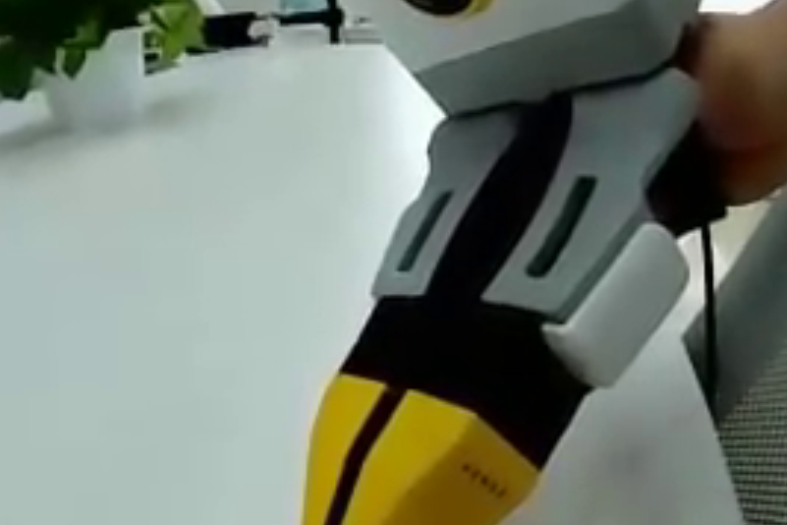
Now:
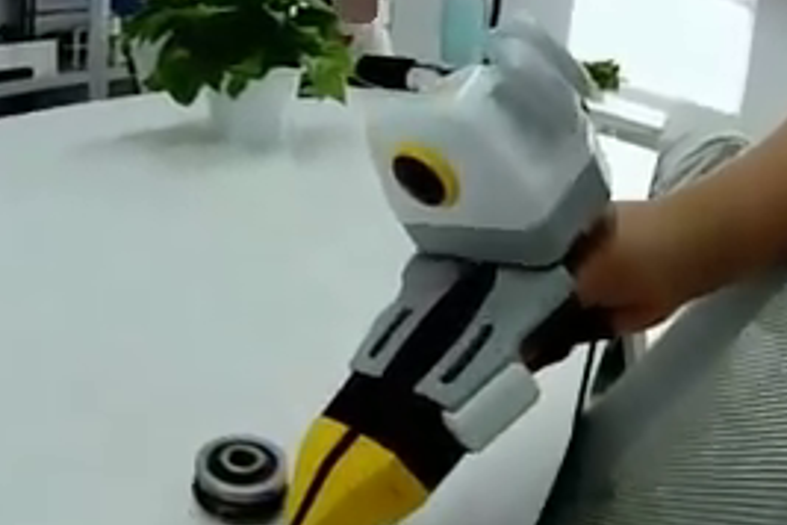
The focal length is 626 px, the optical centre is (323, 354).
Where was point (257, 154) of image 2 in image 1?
[115, 136]
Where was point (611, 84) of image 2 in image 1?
hidden
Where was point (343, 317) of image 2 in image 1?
[310, 303]
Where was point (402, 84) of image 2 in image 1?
[246, 38]
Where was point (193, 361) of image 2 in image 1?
[114, 438]
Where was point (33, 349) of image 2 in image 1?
out of view
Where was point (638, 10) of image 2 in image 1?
out of view
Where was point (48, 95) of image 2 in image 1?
out of view
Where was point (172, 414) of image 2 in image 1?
out of view
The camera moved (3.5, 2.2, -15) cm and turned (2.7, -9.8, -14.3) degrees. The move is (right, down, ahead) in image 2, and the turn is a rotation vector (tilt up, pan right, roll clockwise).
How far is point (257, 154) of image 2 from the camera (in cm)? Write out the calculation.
In image 1: (115, 136)
Lens distortion: too large to triangulate
Depth ≈ 88.6 cm
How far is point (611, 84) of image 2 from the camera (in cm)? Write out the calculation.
In image 1: hidden, so can't triangulate
Depth ≈ 399.2 cm
